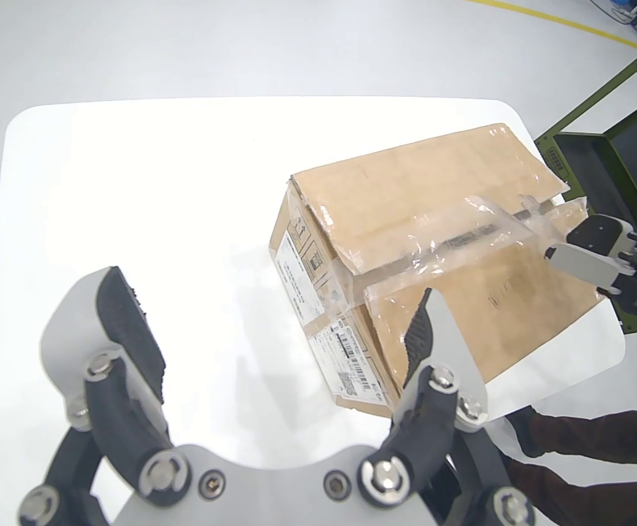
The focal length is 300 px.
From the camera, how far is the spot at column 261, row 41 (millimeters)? approx. 1513 millimeters
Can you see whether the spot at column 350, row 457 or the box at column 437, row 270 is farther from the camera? the box at column 437, row 270
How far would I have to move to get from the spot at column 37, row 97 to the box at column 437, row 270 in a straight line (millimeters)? approx. 1597 millimeters
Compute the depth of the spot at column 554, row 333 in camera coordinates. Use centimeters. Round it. approx. 31 centimeters
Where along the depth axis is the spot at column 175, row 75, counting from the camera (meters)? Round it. approx. 1.26 meters
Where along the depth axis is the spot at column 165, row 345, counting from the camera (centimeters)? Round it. approx. 33 centimeters
